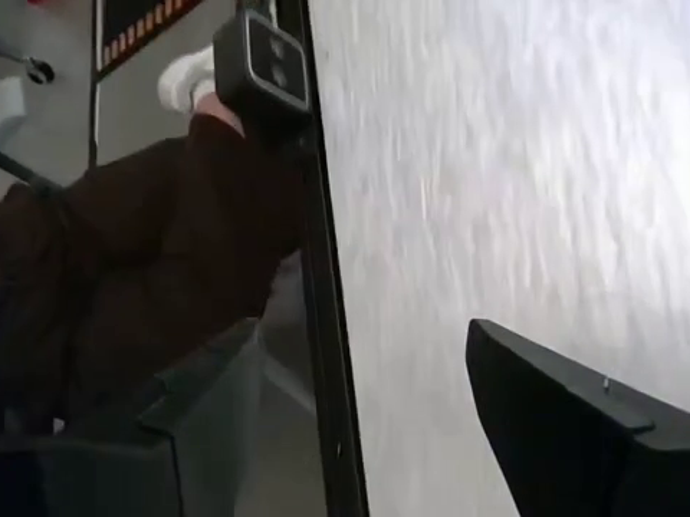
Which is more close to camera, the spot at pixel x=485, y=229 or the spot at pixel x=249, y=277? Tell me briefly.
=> Pretty sure it's the spot at pixel x=485, y=229.
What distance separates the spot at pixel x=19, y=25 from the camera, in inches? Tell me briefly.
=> Looks like 90.4 inches.
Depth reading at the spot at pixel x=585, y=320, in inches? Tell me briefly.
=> I'd estimate 7.0 inches.
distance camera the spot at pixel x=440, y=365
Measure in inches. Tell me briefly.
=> Estimated at 8.0 inches.
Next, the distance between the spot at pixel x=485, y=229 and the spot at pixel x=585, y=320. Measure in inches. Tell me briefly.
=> I'd say 2.1 inches.
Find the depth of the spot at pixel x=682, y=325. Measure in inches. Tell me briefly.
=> Its depth is about 6.4 inches.
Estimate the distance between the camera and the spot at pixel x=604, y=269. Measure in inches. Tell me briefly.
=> Approximately 6.9 inches.
